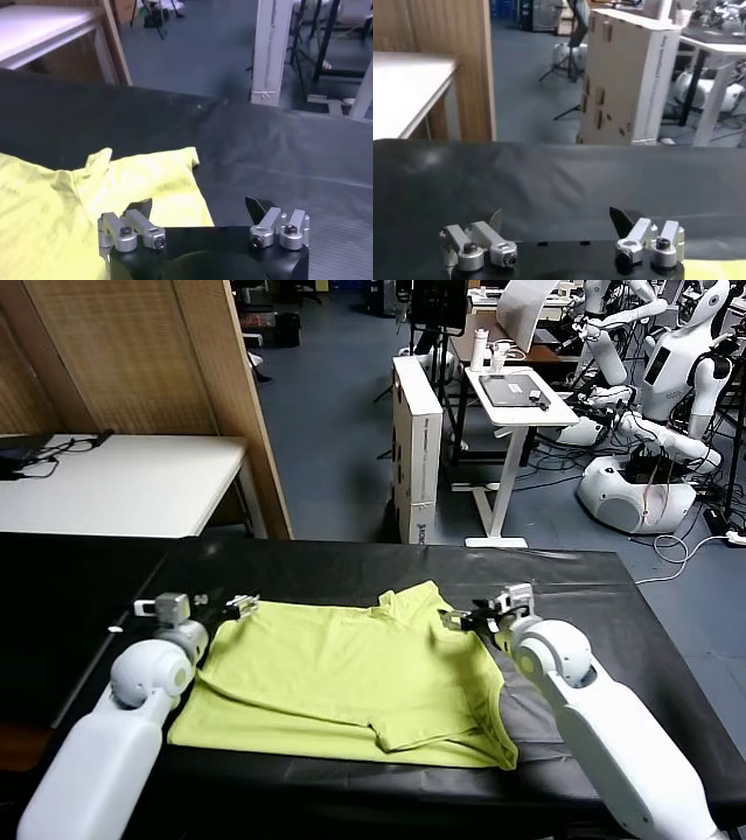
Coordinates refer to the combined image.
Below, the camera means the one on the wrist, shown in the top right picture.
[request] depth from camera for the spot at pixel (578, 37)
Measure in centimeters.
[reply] 356 centimeters
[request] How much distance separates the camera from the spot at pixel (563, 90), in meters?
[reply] 3.06 meters
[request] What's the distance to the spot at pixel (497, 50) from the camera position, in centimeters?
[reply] 443 centimeters
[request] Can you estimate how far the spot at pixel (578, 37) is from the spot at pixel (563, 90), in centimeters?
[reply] 90 centimeters
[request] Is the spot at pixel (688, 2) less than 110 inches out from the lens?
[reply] yes
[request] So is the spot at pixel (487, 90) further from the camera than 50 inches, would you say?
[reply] no
